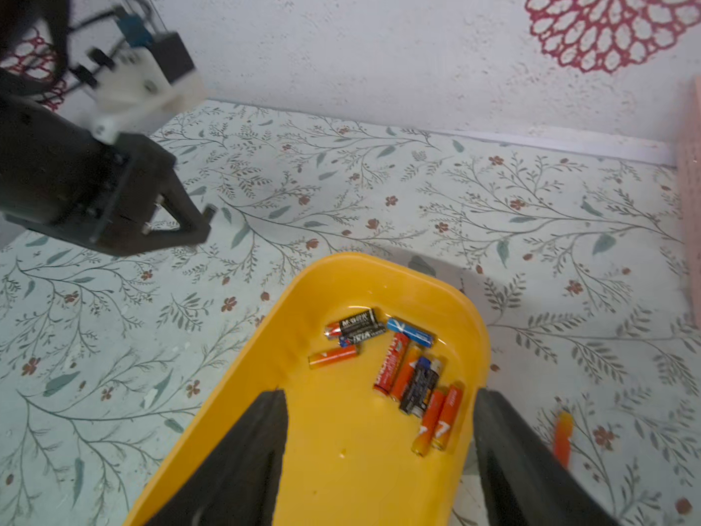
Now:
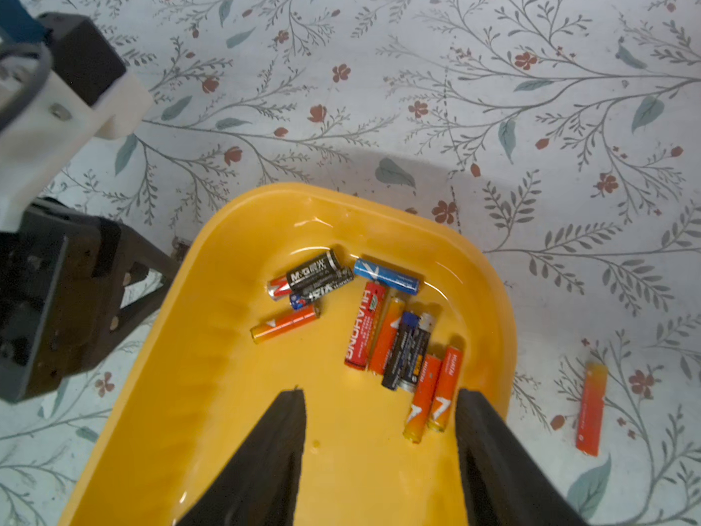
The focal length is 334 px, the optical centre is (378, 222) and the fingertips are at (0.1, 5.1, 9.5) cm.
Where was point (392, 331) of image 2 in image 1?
[410, 369]
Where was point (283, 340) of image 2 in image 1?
[330, 369]
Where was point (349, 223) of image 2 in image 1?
[387, 290]
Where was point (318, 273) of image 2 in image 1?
[361, 323]
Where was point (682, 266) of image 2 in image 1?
[633, 351]
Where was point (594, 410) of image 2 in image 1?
[565, 453]
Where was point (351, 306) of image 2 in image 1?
[382, 348]
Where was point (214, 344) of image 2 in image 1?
[282, 362]
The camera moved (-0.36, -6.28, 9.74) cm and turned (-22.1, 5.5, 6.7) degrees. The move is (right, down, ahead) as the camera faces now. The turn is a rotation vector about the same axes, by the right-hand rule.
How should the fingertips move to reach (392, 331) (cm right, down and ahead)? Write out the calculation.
In image 1: (410, 369)
Lens distortion: small
Corrected for the turn = (410, 369) rotated by (22.1, -5.5, -6.7) degrees = (384, 229)
Parallax in y = 229 − 331 = -102 px
Pixels from centre = 229 − 222 = 7 px
Depth = (focal length × move down − pixels from centre × move ahead) / parallax = (334 × (-6.28) − 7 × 9.74) / (-102) = (-2097.52 − 68.18) / (-102) = -2165.7 / (-102) = 21.2 cm
Right of the camera ≈ 0.9 cm
Down from the camera ≈ 6.5 cm
From the fingertips = (right, down, depth) − fingertips = (0.9, 6.5, 21.2) − (0.1, 5.1, 9.5) = (0.8, 1.4, 11.7) cm
Is that point where the fingertips would close? no
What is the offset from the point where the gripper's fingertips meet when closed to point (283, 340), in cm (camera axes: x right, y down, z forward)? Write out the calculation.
In image 1: (330, 369)
Lens distortion: small
Corrected for the turn = (330, 369) rotated by (22.1, -5.5, -6.7) degrees = (311, 239)
Parallax in y = 239 − 340 = -101 px
Pixels from centre = 239 − 222 = 17 px
Depth = (focal length × move down − pixels from centre × move ahead) / parallax = (334 × (-6.28) − 17 × 9.74) / (-101) = (-2097.52 − 165.58) / (-101) = -2263.1 / (-101) = 22.4 cm
Right of the camera ≈ -6.4 cm
Down from the camera ≈ 7.4 cm
From the fingertips = (right, down, depth) − fingertips = (-6.4, 7.4, 22.4) − (0.1, 5.1, 9.5) = (-6.5, 2.3, 12.9) cm
Is that point where the fingertips would close? no
